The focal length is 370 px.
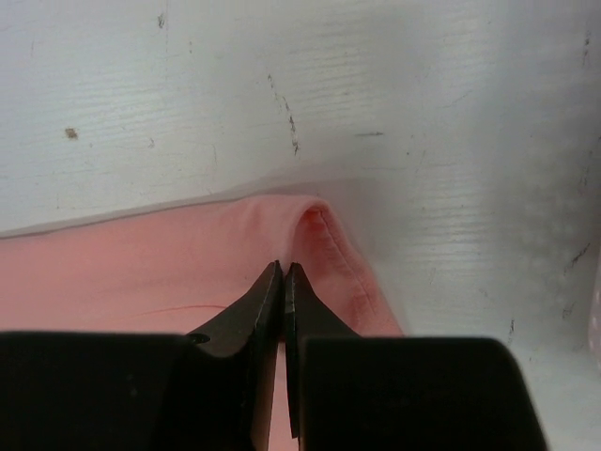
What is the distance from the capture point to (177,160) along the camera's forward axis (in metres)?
0.171

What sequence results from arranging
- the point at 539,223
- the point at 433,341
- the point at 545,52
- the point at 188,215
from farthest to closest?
1. the point at 188,215
2. the point at 539,223
3. the point at 545,52
4. the point at 433,341

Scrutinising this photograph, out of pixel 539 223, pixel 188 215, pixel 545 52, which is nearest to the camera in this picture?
pixel 545 52

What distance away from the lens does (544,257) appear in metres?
0.150

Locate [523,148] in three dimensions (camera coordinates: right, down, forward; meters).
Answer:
(0.084, -0.031, 0.137)

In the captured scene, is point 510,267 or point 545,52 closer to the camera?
point 545,52

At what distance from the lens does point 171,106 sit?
0.161 metres

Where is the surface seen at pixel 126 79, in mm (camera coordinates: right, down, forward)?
(-77, -67, 161)

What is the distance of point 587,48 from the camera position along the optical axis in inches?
4.76

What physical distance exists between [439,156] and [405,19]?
2.02 inches

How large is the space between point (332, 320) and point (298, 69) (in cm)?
10.1

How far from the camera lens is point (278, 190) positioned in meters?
0.165

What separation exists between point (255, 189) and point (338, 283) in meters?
0.058

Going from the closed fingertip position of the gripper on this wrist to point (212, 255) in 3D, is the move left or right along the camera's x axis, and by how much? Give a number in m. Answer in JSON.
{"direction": "left", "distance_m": 0.037}

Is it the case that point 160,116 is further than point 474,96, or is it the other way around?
point 160,116

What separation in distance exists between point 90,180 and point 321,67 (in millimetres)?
129

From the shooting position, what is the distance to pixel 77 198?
0.192 meters

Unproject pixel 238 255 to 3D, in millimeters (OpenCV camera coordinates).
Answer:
(-30, 11, 175)

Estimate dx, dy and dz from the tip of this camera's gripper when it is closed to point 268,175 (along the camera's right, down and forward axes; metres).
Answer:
(-0.008, -0.041, 0.014)

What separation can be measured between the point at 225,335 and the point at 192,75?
0.119m

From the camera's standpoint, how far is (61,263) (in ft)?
0.681

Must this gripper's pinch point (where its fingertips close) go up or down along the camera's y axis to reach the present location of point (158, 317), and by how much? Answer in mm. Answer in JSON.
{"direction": "down", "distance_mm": 31}

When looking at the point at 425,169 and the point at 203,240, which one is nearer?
the point at 425,169

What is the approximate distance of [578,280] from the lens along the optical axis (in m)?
0.151

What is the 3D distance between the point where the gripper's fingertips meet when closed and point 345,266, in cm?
3.4

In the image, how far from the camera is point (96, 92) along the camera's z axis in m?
0.167

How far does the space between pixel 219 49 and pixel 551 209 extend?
0.480 ft
